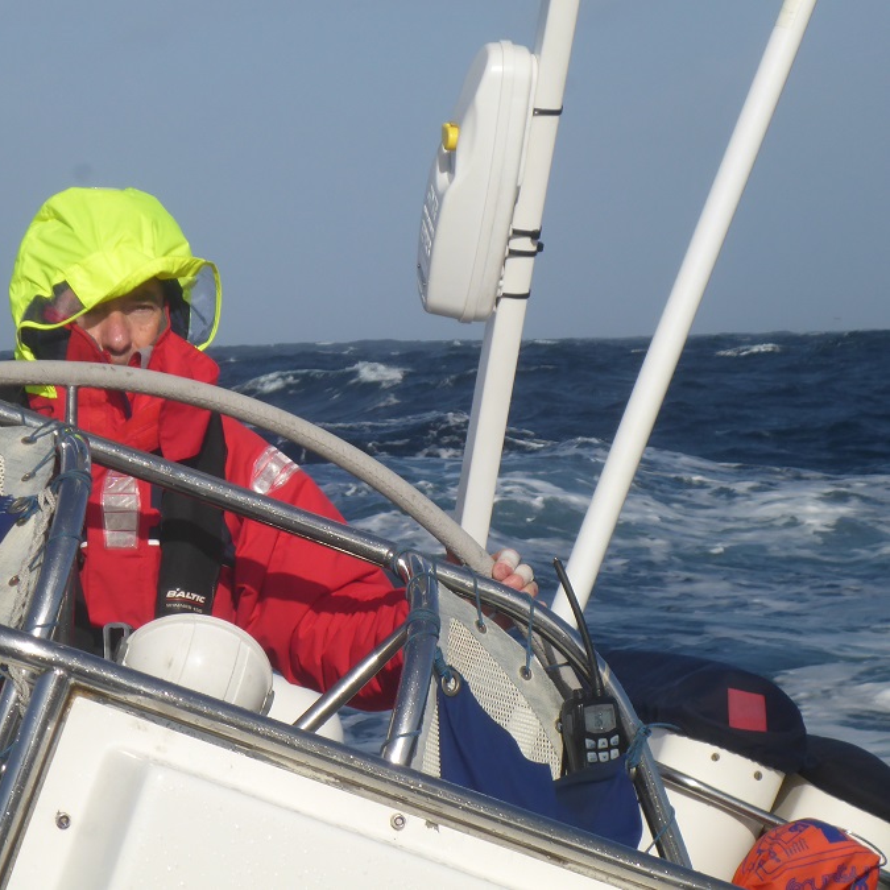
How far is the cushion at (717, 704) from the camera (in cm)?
620.0
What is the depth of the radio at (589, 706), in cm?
512.0
